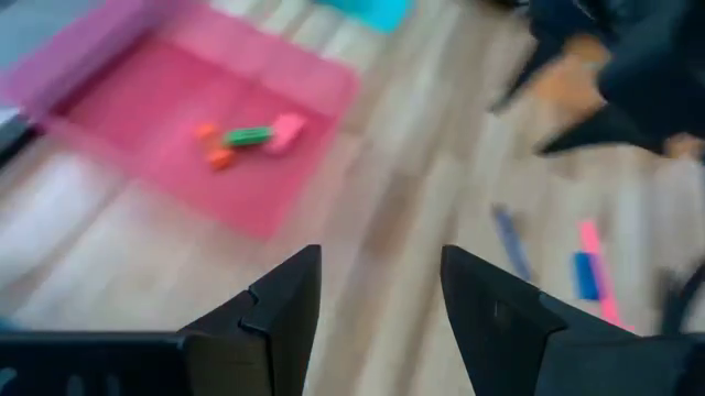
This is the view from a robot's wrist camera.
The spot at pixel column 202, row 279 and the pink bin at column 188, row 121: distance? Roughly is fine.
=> The Euclidean distance from the spot at pixel column 202, row 279 to the pink bin at column 188, row 121 measures 17 centimeters.
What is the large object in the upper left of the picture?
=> a pink bin
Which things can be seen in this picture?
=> bins, small colourful objects, black gripper fingers
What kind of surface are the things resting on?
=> a light wood-plank surface
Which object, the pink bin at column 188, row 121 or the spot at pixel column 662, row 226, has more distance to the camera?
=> Of the pink bin at column 188, row 121 and the spot at pixel column 662, row 226, the more remote from the camera is the spot at pixel column 662, row 226.
